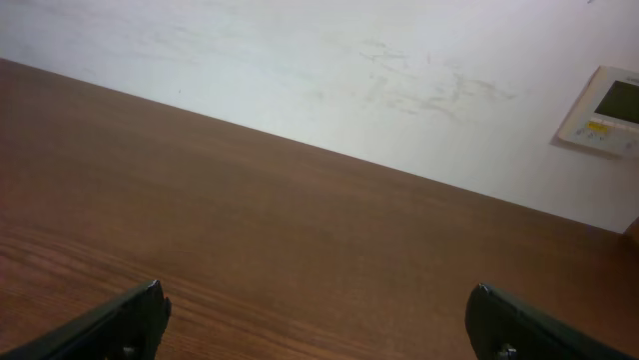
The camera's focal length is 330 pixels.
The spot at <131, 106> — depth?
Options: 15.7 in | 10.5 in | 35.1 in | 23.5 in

23.5 in

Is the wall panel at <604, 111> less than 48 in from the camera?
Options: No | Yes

Yes

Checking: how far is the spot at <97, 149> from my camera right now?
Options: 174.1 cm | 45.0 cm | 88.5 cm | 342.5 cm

45.0 cm

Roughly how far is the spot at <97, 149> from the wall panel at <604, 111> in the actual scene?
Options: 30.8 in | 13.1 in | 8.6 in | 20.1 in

30.8 in

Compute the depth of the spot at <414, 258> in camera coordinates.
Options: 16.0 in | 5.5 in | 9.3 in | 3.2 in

16.0 in

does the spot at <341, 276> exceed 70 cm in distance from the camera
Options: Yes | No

No

